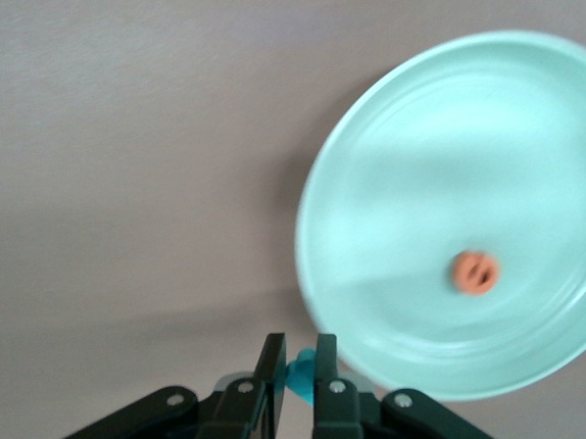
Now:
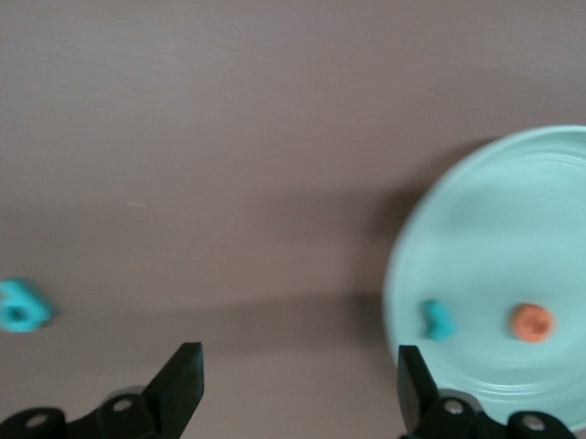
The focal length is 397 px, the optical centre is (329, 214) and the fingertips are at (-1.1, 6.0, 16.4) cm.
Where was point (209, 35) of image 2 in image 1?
out of view
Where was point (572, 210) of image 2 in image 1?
[503, 138]
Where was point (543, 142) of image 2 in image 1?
[447, 63]
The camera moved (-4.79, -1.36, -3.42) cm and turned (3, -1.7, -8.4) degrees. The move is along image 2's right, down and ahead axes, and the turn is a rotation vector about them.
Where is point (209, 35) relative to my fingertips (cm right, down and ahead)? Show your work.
Match in image 1: out of view, so can't triangulate
Depth by eye: about 22.1 cm
Right of the camera = (x - centre x) * depth / focal length = (209 - 329) * 22.1 / 397 = -6.7 cm
Down from the camera = (y - centre y) * depth / focal length = (35 - 214) * 22.1 / 397 = -10.0 cm
From the fingertips = (right, down, depth) - fingertips = (-6.7, -10.0, 22.1) - (-1.1, 6.0, 16.4) = (-5.6, -16.0, 5.7) cm
Between the fingers? no
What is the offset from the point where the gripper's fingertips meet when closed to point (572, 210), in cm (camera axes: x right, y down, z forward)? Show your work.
Match in image 1: (503, 138)
Lens distortion: small
With the camera's turn undone = (503, 138) rotated by (-3, 1.7, 8.4) degrees = (524, 186)
Disparity in x = 524 - 572 = -48 px
Pixels from centre = 524 - 329 = 195 px
Depth = (focal length * move right - pixels from centre * move ahead) / disparity = (397 * (-4.79) - 195 * (-3.42)) / (-48) = (-1901.63 - (-666.9)) / (-48) = -1234.73 / (-48) = 25.7 cm
Right of the camera: about 16.0 cm
Down from the camera: about -0.3 cm
From the fingertips = (right, down, depth) - fingertips = (16.0, -0.3, 25.7) - (-1.1, 6.0, 16.4) = (17.1, -6.3, 9.3) cm
Between the fingers? no
